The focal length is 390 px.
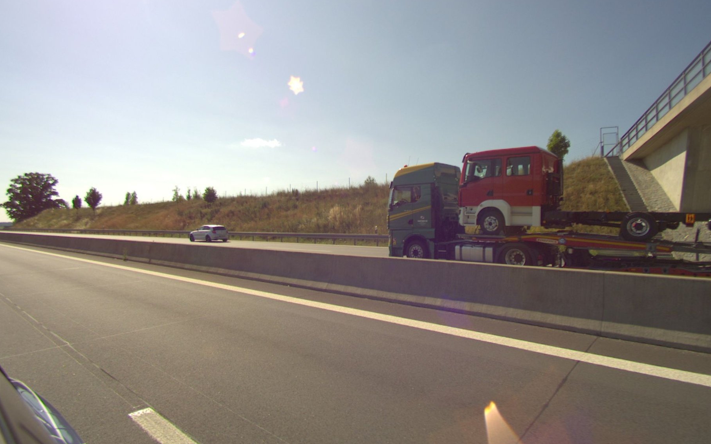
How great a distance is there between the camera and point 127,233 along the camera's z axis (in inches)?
2092

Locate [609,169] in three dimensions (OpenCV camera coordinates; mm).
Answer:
(6823, -1375, 10497)

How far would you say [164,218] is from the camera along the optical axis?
60.0m

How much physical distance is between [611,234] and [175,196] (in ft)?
197

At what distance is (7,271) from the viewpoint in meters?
12.7

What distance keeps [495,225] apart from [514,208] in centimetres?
109

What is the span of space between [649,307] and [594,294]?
0.59 meters

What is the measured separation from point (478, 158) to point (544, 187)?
2.31 metres

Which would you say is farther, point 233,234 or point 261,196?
point 261,196

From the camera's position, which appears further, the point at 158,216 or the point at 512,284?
the point at 158,216

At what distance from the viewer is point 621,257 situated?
35.0 ft

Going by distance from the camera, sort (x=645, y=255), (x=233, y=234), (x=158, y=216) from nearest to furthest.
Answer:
(x=645, y=255), (x=233, y=234), (x=158, y=216)

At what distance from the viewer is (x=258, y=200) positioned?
1980 inches

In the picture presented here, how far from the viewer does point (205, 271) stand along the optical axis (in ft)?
37.7

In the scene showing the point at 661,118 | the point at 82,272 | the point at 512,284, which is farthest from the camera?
the point at 661,118

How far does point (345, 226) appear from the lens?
111ft

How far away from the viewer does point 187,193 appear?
2774 inches

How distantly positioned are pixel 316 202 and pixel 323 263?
33830mm

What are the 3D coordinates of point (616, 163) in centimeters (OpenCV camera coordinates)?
(811, -178, 1213)

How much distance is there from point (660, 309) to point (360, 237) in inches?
872

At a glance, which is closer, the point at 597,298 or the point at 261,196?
the point at 597,298

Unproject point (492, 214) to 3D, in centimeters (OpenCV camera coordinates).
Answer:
(461, -23, 1312)

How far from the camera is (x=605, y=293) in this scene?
5.04 metres
